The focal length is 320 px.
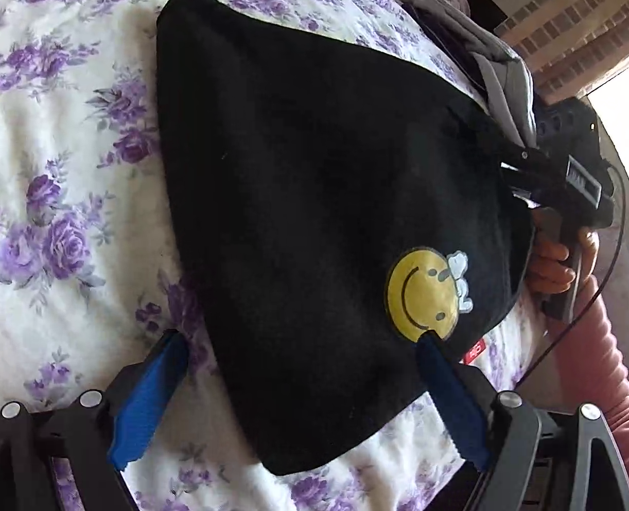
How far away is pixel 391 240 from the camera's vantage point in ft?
0.436

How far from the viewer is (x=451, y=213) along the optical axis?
0.509 ft

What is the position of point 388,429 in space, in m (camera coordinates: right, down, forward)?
(0.035, 0.081, 0.130)

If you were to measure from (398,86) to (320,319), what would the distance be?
0.145 meters

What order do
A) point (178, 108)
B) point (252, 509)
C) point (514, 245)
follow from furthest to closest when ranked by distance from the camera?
1. point (514, 245)
2. point (178, 108)
3. point (252, 509)

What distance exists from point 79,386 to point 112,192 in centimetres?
7.2

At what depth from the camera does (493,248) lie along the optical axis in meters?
0.175

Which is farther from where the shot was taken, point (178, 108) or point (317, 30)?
point (317, 30)

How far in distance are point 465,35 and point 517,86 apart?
13.7 centimetres

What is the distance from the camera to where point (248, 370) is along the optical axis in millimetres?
101

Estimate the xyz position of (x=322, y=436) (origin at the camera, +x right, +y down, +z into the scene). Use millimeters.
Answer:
(3, 64, 100)

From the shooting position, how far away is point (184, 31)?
0.419ft

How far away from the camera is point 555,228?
234 mm

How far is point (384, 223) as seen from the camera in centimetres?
13.4

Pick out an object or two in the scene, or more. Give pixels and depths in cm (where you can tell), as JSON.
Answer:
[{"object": "small red tag", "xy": [475, 351]}, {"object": "black pants", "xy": [304, 201], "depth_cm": 12.4}, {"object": "floral bedspread", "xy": [21, 144]}]

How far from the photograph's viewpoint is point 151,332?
0.095m

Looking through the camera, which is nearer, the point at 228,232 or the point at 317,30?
the point at 228,232

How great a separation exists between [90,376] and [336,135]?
139mm
